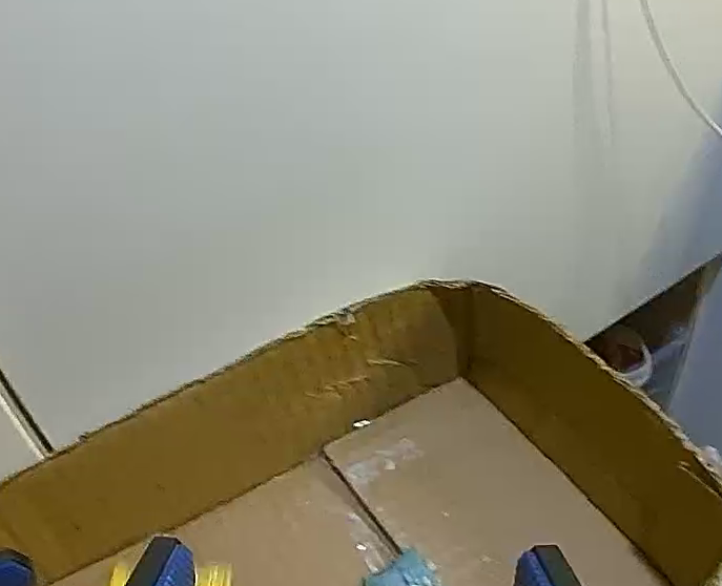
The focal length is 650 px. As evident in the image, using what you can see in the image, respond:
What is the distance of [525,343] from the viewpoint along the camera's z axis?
0.26 m

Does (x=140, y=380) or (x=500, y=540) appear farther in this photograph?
(x=140, y=380)

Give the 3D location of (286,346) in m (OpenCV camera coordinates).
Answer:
(-0.029, 0.021, 0.254)

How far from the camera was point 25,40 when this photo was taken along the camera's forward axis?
0.647ft

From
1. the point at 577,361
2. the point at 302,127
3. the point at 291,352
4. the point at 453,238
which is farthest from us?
the point at 453,238

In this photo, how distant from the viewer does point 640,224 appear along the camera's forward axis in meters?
0.47

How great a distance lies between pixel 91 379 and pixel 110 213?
0.08 metres

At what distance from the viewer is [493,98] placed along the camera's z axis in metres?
0.33

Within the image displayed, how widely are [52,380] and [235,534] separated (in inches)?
4.28

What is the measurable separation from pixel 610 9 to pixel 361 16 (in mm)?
172

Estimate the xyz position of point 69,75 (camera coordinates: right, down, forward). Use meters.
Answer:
(-0.106, -0.084, 0.213)

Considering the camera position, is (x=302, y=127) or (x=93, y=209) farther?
(x=302, y=127)

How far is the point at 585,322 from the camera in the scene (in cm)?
49.5

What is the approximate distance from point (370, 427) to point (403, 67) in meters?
0.17

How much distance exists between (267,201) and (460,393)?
12.5cm

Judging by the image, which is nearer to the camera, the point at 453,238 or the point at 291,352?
the point at 291,352

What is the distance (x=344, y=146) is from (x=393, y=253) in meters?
0.07

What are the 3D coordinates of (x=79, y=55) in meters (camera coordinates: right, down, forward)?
(-0.102, -0.091, 0.212)

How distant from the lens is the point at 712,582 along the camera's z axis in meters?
0.15

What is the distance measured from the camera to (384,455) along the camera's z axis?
27.0 cm

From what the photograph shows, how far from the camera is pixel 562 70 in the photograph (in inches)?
13.68

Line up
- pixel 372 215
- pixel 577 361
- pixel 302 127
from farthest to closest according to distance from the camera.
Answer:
pixel 372 215
pixel 302 127
pixel 577 361

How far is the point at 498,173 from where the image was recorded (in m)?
0.36
